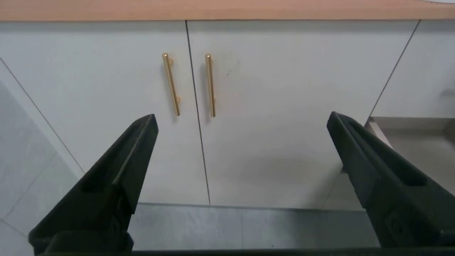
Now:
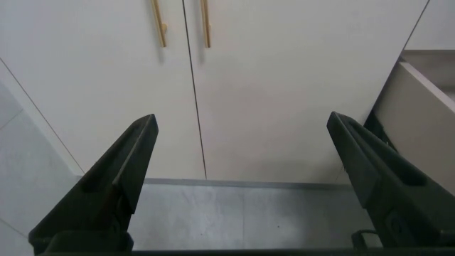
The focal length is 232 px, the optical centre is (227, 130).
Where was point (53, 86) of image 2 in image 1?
[82, 135]
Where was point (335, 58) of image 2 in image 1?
[318, 121]
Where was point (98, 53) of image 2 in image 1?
[122, 114]
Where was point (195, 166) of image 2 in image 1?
[200, 194]
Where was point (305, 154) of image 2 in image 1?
[295, 187]
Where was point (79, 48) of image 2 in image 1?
[107, 109]
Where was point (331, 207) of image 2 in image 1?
[320, 228]
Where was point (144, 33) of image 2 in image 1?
[161, 101]
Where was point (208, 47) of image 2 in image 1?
[213, 116]
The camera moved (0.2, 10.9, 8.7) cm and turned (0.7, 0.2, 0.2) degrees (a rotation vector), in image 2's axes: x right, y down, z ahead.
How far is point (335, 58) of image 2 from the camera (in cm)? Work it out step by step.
Match in image 1: (318, 121)
Lens distortion: small
Corrected for the turn = (318, 121) rotated by (-0.7, -0.2, -0.2) degrees = (317, 124)
Shift in y = 124 - 58 = 66 px
Pixels from centre = 124 - 130 = -6 px
Depth = (focal length × move down - pixels from centre × move ahead) / shift = (232 × 10.9 - (-6) × 8.7) / 66 = (2528.8 - (-52.2)) / 66 = 2581 / 66 = 39.1 cm
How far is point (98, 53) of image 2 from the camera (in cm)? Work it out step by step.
Match in image 1: (122, 114)
Lens distortion: small
Corrected for the turn = (122, 114) rotated by (-0.7, -0.2, -0.2) degrees = (121, 117)
Shift in y = 117 - 53 = 64 px
Pixels from centre = 117 - 130 = -13 px
Depth = (focal length × move down - pixels from centre × move ahead) / shift = (232 × 10.9 - (-13) × 8.7) / 64 = (2528.8 - (-113.1)) / 64 = 2641.9 / 64 = 41.3 cm
